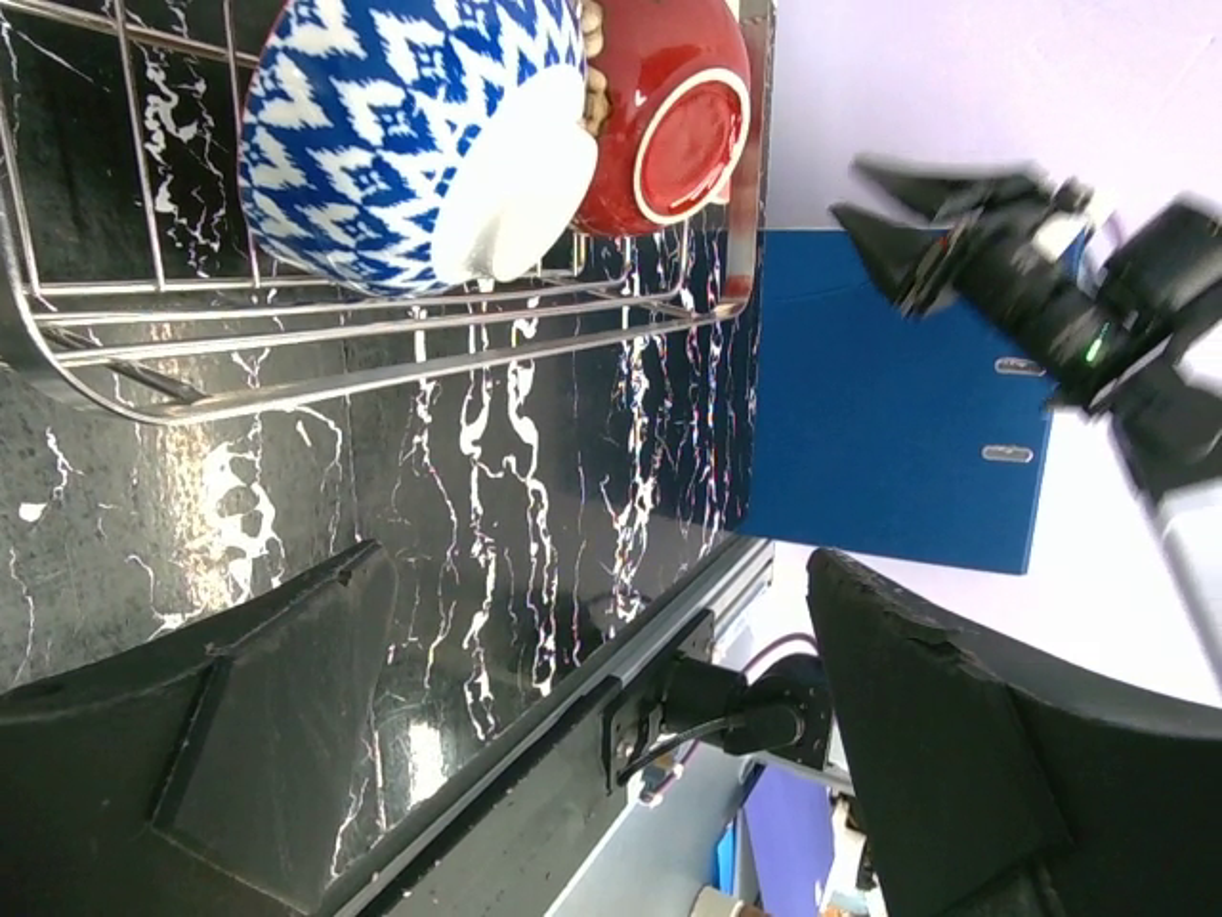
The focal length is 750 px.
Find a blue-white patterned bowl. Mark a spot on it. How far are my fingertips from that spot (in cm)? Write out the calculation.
Where the fingertips would meet: pixel (604, 562), depth: about 14.9 cm
Blue-white patterned bowl: pixel (417, 157), depth: about 17.5 cm
Ahead = object depth - fingertip depth = 17.5 - 14.9 = 2.6 cm
Right of the fingertips: about -4.4 cm
Down from the fingertips: about -9.2 cm
Straight-line distance = sqrt(ahead^2 + right^2 + down^2) = sqrt(2.6^2 + (-4.4)^2 + (-9.2)^2) = 10.5 cm
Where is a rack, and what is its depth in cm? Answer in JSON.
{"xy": [73, 335], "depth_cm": 20.6}
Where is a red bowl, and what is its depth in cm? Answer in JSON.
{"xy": [673, 58], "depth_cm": 25.1}
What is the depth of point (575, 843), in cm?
52.2
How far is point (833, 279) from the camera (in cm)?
69.8
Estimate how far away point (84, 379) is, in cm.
20.9
